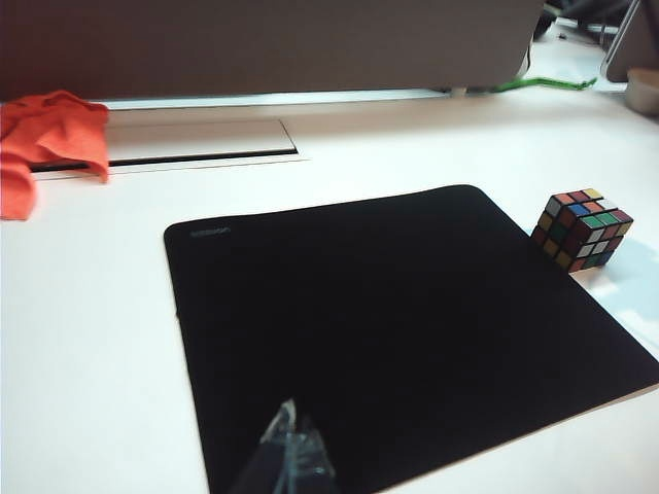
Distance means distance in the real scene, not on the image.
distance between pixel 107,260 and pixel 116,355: 4 in.
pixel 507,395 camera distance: 14 in.
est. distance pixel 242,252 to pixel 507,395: 10 in.
